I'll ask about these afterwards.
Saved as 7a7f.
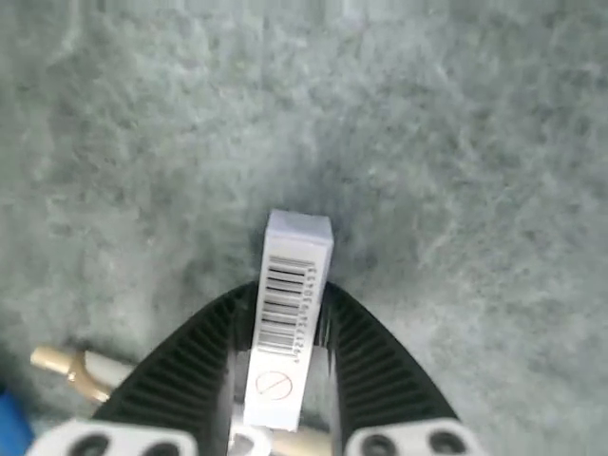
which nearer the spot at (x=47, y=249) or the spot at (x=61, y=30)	The spot at (x=61, y=30).
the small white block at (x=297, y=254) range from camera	10.2 cm.
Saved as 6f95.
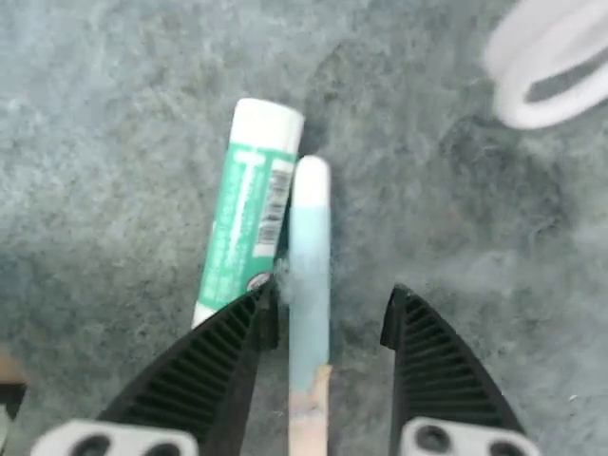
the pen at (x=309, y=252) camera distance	12.6 cm.
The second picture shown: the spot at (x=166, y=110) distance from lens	13.0 cm.
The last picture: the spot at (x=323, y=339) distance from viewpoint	12.9 cm.
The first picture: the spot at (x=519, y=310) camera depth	12.4 cm.
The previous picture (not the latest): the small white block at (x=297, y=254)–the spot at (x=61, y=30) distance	7.4 cm.
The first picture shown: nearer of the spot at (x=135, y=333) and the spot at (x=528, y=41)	The spot at (x=528, y=41).
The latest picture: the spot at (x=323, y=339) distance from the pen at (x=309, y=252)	2.7 cm.
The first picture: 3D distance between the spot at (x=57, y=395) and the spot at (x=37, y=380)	0.8 cm.
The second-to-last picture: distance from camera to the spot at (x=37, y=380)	14.2 cm.
